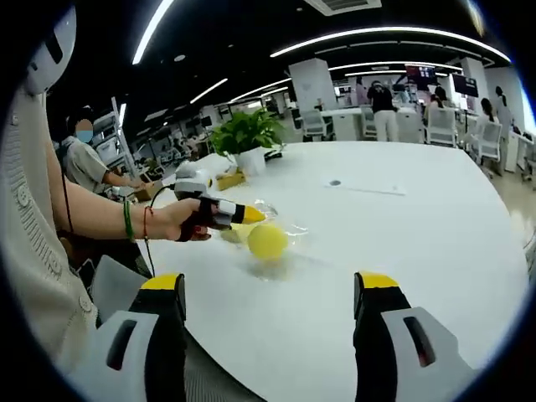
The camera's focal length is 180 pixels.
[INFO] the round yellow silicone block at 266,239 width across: 7.6 cm.
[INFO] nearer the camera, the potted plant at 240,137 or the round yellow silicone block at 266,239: The round yellow silicone block.
